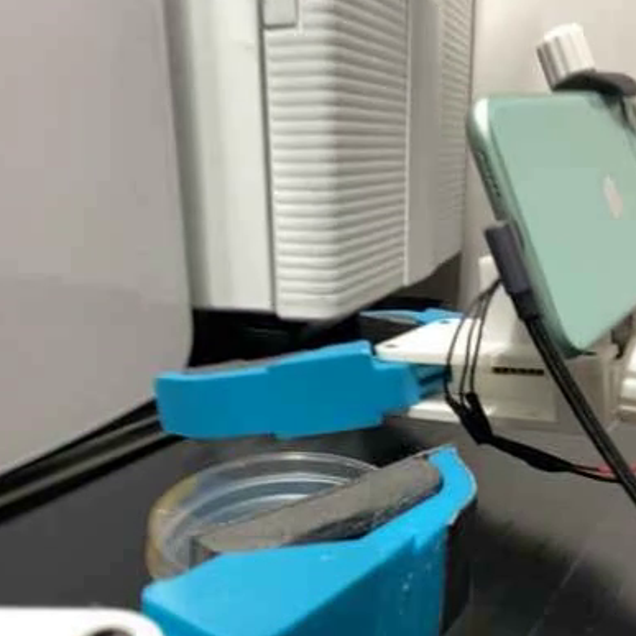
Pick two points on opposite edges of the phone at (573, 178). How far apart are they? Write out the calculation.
Physical size ≈ 7.4 cm
Edge pixels: (536, 95), (633, 309)
Size in the image = √((633 − 536)² + (309 − 95)²) = 235 px
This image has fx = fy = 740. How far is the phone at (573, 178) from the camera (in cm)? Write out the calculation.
Distance from the camera = focal length × physical size ÷ size in the image = 740 × 7.4 ÷ 235 = 23.3 cm
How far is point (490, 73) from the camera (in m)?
0.690
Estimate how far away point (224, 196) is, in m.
0.434
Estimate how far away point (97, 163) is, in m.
0.356
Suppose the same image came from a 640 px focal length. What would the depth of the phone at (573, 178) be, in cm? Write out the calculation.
Distance from the camera = focal length × physical size ÷ size in the image = 640 × 7.4 ÷ 235 = 20.2 cm
